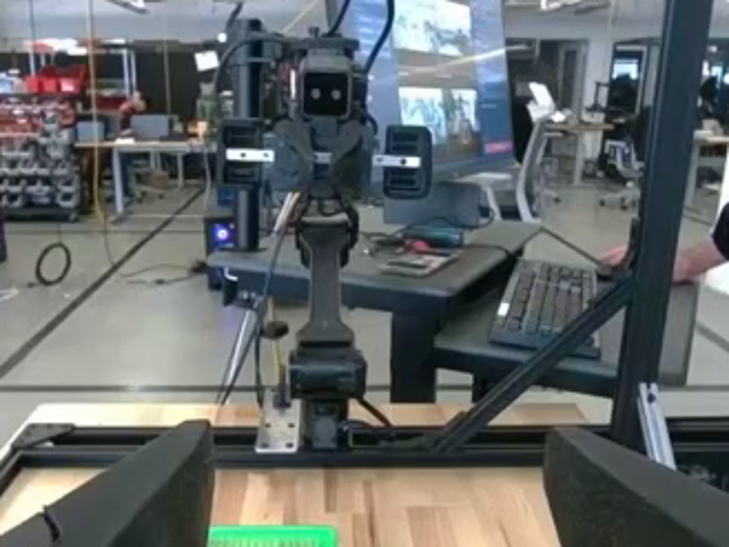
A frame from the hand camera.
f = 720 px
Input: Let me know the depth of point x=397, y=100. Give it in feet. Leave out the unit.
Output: 3.7
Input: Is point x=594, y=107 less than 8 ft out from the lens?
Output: nope
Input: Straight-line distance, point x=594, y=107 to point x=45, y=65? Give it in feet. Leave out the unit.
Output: 12.0
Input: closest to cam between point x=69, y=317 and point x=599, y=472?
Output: point x=599, y=472
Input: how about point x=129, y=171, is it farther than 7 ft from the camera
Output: yep
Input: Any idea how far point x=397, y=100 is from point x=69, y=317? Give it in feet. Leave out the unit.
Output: 9.5
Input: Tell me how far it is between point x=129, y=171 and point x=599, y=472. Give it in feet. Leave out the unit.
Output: 17.9
